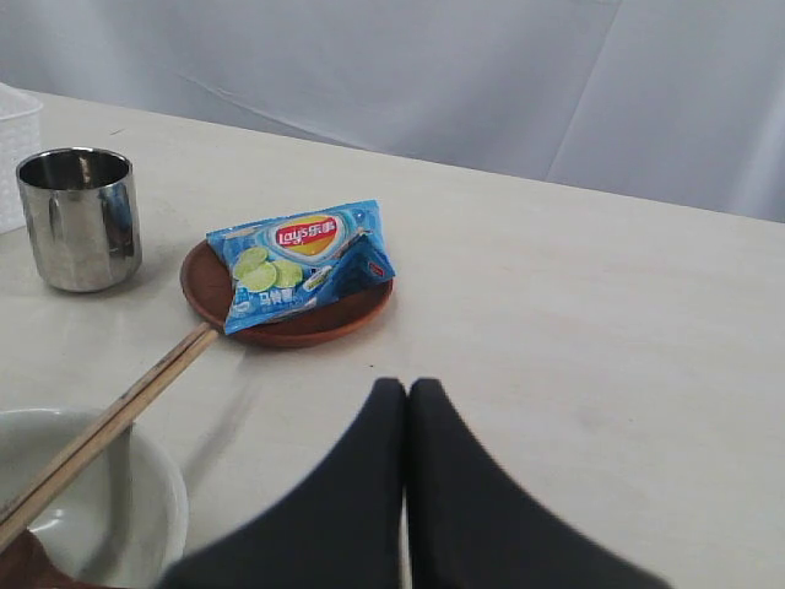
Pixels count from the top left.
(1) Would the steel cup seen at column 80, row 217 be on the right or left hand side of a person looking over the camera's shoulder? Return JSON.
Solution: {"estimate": "left"}
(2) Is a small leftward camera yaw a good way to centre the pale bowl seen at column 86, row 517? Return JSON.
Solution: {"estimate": "yes"}
